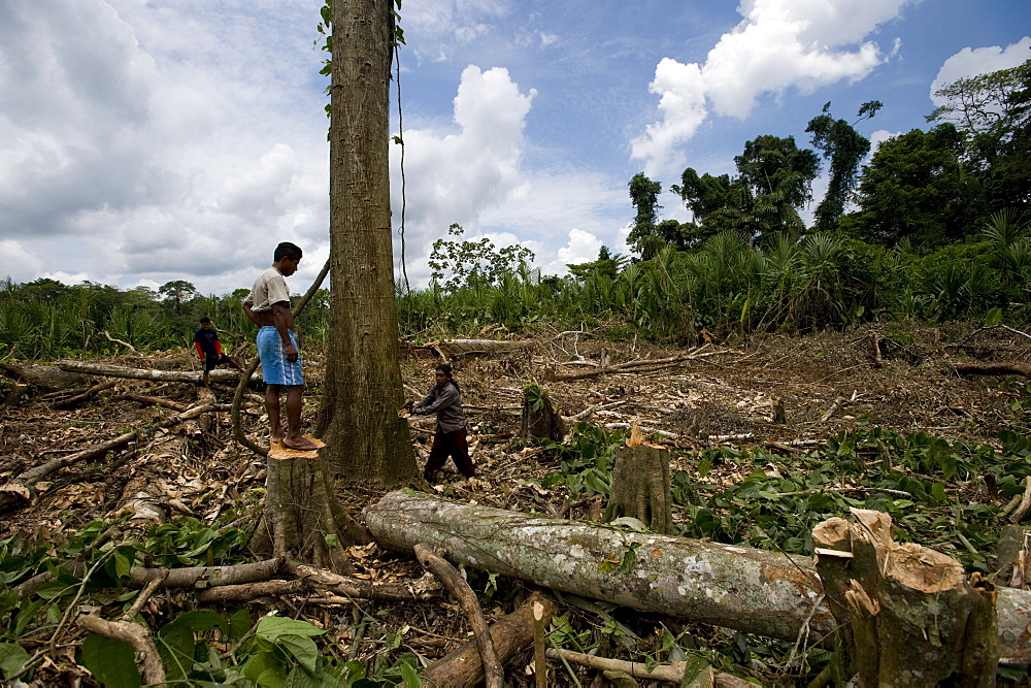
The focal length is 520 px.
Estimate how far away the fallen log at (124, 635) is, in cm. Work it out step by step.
Opposite edges: (81, 615), (163, 687)
Physical span ≈ 37.5 cm
Apparent span = √((163 − 81)² + (687 − 615)²) = 109 px
Depth = focal length × physical span ÷ apparent span = 520 × 37.5 ÷ 109 = 178.9 cm
